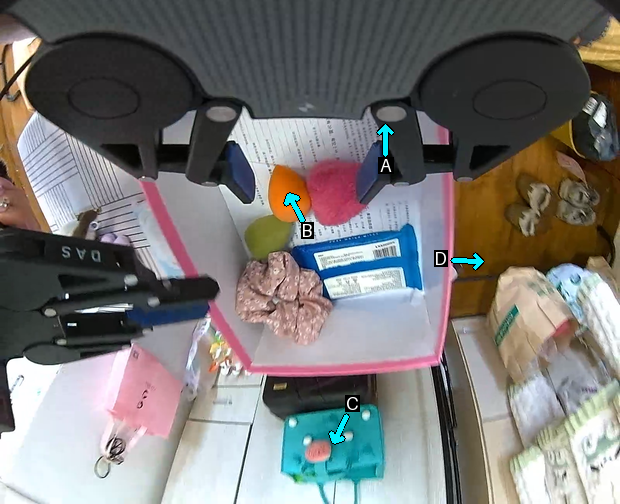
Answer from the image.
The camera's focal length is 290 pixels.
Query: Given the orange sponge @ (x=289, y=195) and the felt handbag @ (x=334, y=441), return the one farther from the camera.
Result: The felt handbag.
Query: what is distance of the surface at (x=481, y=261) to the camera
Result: ~103.8 cm.
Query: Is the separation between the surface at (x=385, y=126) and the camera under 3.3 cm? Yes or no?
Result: No.
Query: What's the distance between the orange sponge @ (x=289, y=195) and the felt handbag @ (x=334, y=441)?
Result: ~71.5 cm.
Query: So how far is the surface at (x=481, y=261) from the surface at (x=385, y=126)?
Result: ~119.3 cm.
